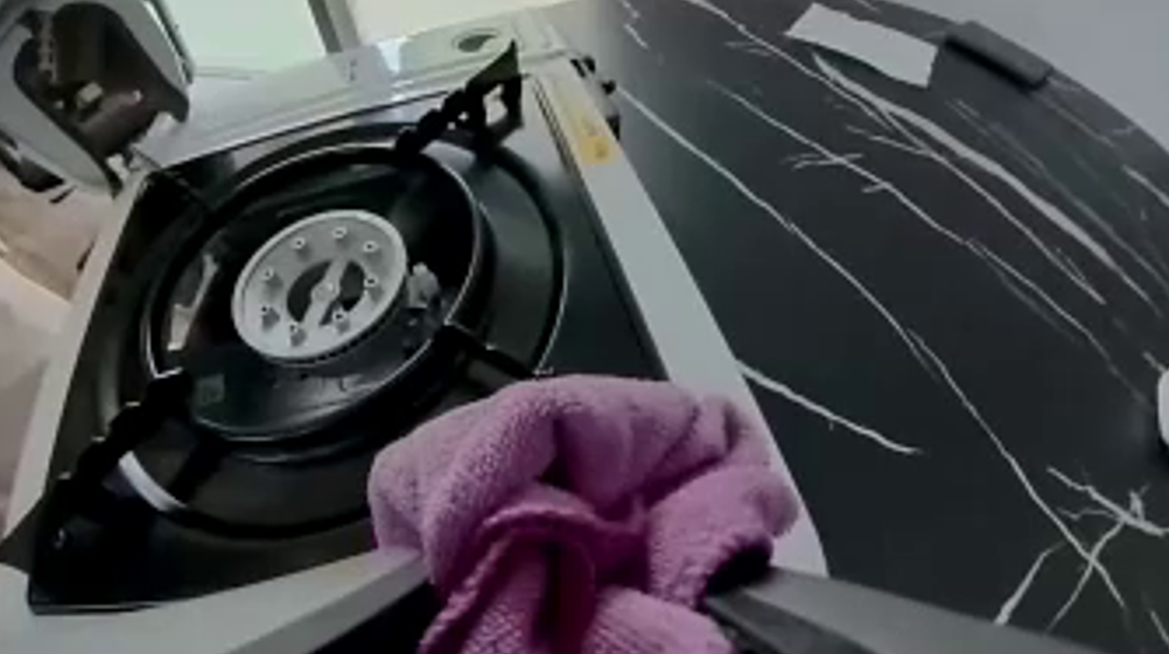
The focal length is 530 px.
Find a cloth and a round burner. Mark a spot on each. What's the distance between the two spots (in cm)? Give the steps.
Cloth: at (558, 533), depth ≈ 8.4 cm
Round burner: at (320, 281), depth ≈ 19.3 cm
Offset across the image ≈ 9.9 cm
Depth offset = 19.3 − 8.4 = 10.9 cm
Distance = √(offset across the image² + depth offset²) = √(9.9² + 10.9²) = 14.7 cm
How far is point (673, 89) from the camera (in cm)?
38.0
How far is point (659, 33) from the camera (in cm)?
43.8
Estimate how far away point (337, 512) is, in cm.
13.0
